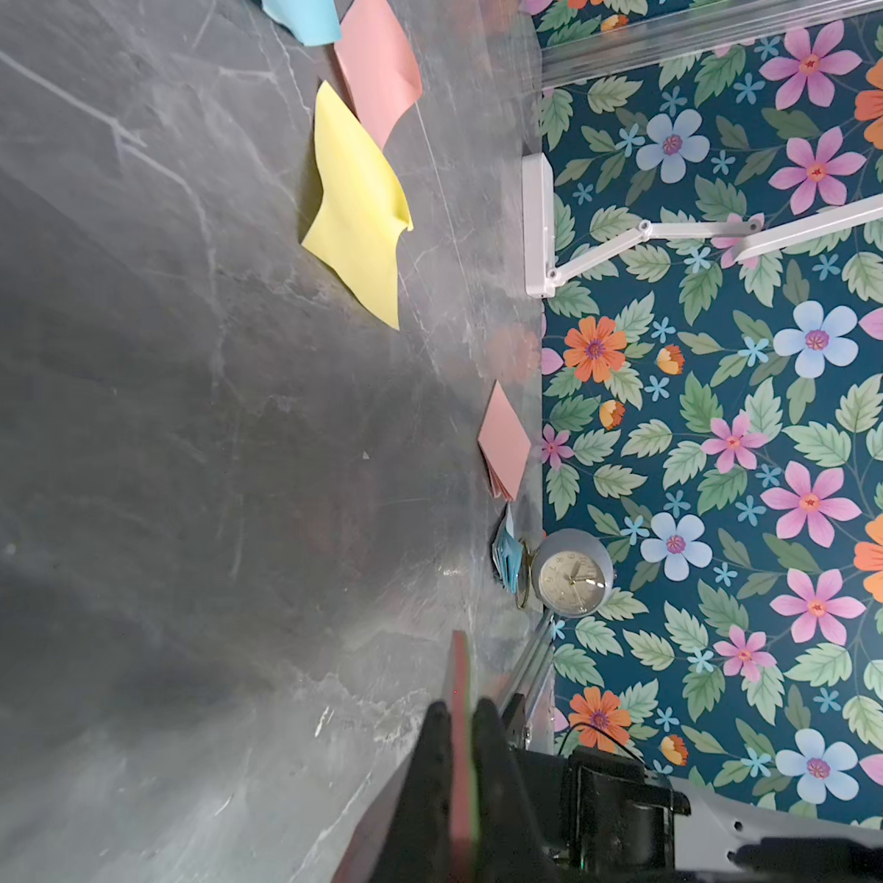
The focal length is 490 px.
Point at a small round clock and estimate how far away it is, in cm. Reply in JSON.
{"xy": [570, 572], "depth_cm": 52.7}
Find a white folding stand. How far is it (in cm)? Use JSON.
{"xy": [546, 277], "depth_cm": 57.0}
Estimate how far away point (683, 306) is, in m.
0.67
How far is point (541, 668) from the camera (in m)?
0.64
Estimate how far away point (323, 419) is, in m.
0.21
